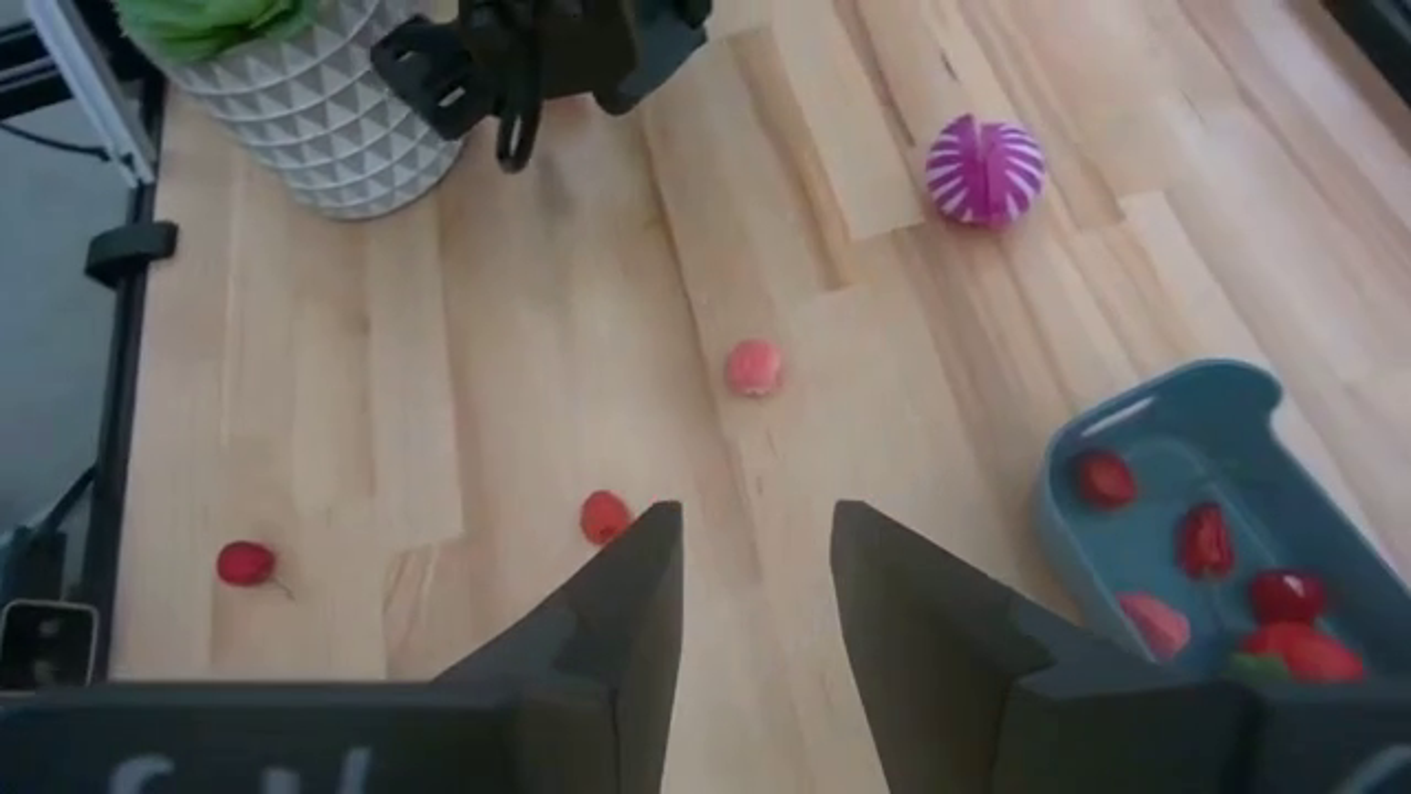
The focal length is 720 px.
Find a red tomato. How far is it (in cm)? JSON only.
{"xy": [1099, 466], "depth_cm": 30.5}
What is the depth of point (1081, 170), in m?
0.387
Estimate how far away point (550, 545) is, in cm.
35.0
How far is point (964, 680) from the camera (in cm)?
6.6
